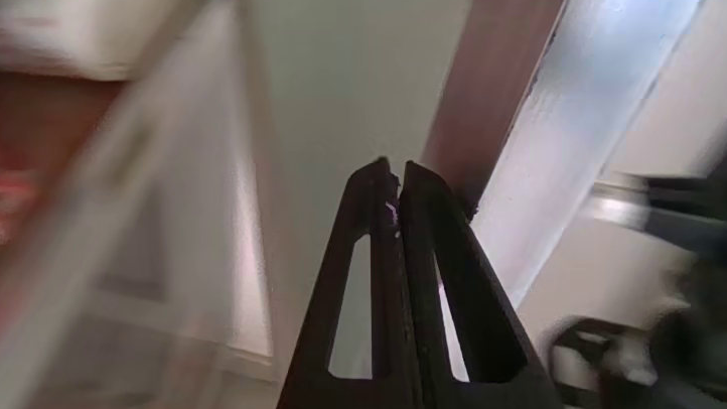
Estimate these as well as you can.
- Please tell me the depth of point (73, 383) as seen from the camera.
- 47.0 cm
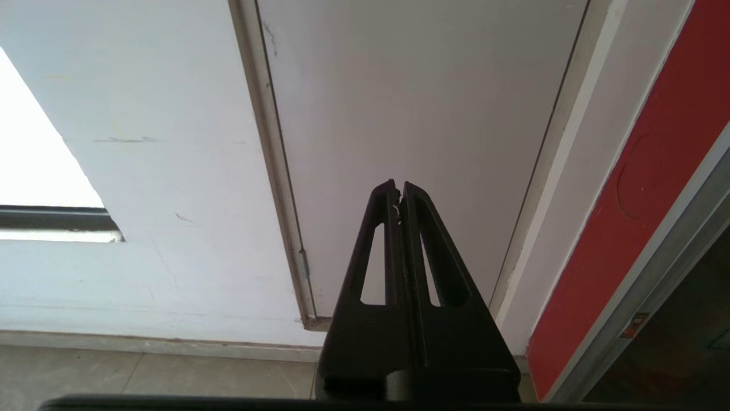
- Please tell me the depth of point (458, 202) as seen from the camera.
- 77.8 cm
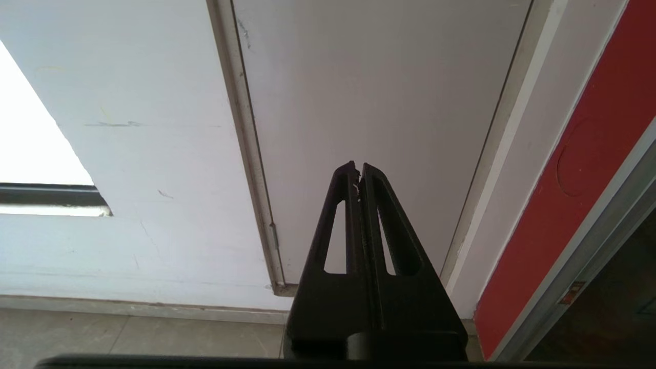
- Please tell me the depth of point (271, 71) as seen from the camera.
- 63.0 cm
